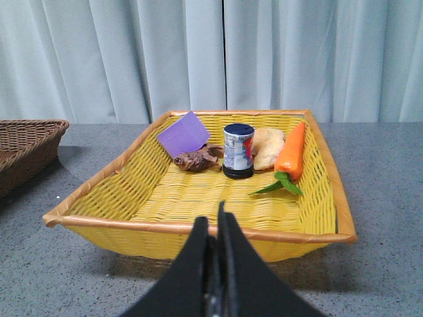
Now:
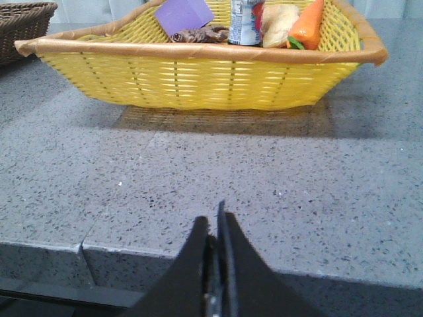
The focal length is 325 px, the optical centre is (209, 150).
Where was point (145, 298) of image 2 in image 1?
on the gripper
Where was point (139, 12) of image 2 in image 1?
[143, 137]
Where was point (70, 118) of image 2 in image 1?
[83, 262]
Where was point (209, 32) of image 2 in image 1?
[206, 155]
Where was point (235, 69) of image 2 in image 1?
hidden
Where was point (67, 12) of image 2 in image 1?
[74, 114]
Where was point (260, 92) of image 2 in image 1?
hidden
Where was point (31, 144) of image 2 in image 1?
[49, 299]
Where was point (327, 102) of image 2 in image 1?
hidden
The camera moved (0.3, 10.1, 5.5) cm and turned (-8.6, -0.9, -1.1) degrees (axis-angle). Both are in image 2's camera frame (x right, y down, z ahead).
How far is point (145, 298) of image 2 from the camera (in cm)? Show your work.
In image 1: it moves with the camera, so can't triangulate
Estimated depth ~ 6.8 cm
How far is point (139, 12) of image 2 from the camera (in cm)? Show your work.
In image 1: (143, 137)
Lens distortion: small
Corrected for the turn = (143, 137) rotated by (8.6, 0.9, 1.1) degrees = (148, 86)
Parallax in y = 86 - 12 = 74 px
Pixels from centre = 86 - 150 = -64 px
Depth = (focal length * move down - pixels from centre * move ahead) / parallax = (325 * 10.1 - (-64) * 5.5) / 74 = (3282.5 - (-352)) / 74 = 3634.5 / 74 = 49.1 cm
